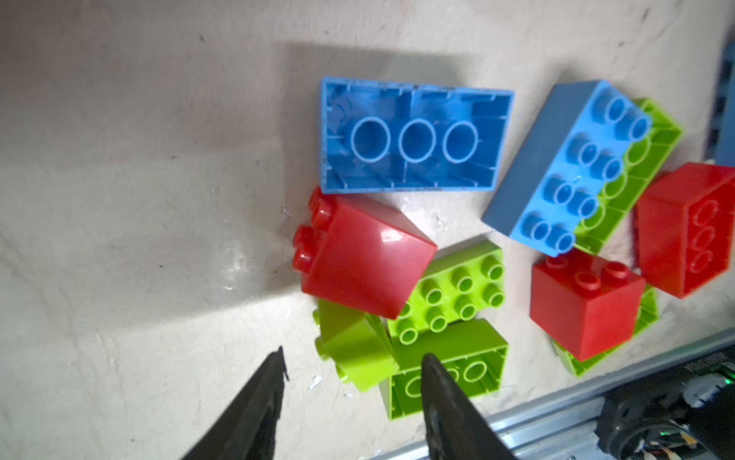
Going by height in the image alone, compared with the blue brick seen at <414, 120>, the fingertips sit lower.
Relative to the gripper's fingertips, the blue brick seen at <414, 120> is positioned 1 inch right, 3 inches up and 1 inch forward.
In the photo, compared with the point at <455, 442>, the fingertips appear higher.
